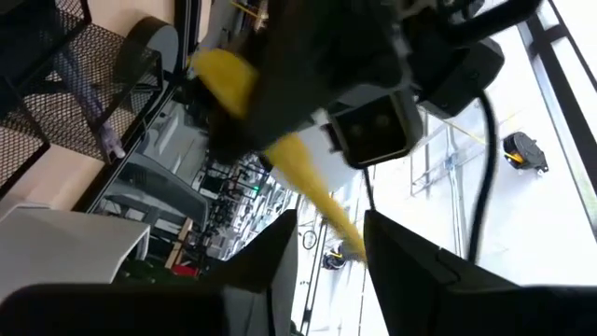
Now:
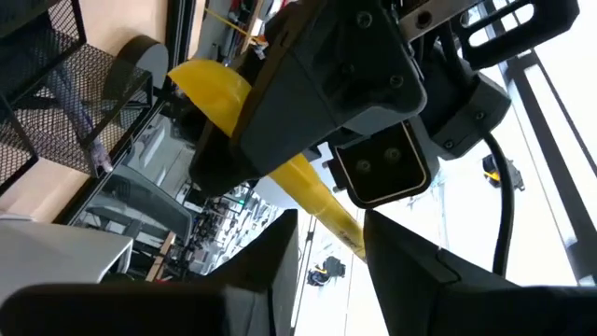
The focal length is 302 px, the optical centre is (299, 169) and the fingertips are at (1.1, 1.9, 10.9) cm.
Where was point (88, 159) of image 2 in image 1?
[99, 144]
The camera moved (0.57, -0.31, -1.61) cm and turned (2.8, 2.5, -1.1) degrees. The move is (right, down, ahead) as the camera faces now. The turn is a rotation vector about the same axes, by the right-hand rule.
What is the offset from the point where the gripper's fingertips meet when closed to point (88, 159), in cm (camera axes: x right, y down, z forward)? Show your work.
Match in image 1: (99, 144)
Lens distortion: small
With the camera's turn undone = (99, 144) rotated by (-2.8, -2.5, 1.1) degrees = (81, 154)
Parallax in x = 81 - 88 = -7 px, too small to triangulate
Depth by eye: about 24.8 cm
Right of the camera: about -17.6 cm
Down from the camera: about -0.9 cm
From the fingertips = (right, down, depth) - fingertips = (-17.6, -0.9, 24.8) - (1.1, 1.9, 10.9) = (-18.7, -2.8, 13.9) cm
Between the fingers? no
